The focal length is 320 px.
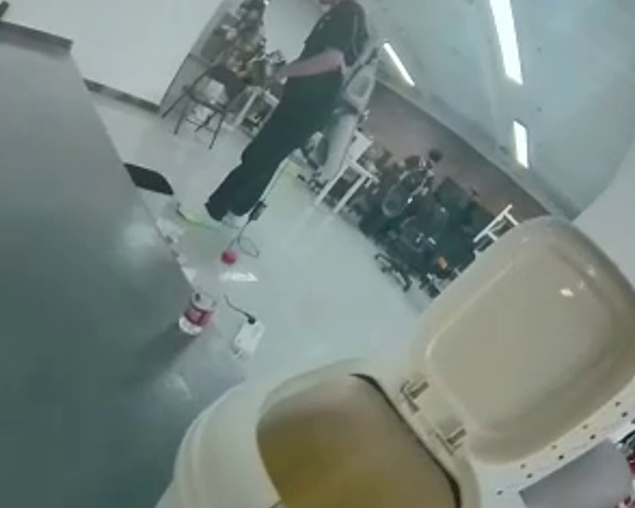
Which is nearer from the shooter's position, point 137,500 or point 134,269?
point 137,500

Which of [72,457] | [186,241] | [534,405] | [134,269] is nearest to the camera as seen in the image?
[534,405]

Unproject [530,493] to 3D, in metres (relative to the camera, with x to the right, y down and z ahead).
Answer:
(0.450, 0.452, 0.472)

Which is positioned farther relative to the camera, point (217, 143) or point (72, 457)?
point (217, 143)

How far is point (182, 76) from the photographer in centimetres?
339.7

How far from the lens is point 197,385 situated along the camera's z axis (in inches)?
24.38

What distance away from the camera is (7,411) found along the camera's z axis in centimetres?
34.2

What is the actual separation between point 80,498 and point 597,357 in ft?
2.176

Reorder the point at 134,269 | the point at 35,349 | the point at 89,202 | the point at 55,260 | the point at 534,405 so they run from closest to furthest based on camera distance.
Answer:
the point at 534,405, the point at 35,349, the point at 55,260, the point at 134,269, the point at 89,202

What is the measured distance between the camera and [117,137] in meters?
2.383

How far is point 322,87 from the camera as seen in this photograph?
5.884 feet

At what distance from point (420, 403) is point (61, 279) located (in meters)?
0.748

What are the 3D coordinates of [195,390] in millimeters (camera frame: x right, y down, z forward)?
(-256, 270, 604)

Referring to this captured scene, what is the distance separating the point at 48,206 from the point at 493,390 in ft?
3.504

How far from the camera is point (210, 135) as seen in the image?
3756 mm

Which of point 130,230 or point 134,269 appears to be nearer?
point 134,269

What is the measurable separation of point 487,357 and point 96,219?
1.009m

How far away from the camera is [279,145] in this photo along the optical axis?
1910 millimetres

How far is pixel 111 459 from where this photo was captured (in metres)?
0.387

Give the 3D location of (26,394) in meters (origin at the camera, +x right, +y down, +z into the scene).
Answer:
(-0.471, 0.188, 0.383)

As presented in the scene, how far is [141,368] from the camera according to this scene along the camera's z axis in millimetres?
565

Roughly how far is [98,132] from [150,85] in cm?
234.5

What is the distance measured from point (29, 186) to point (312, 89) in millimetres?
1432
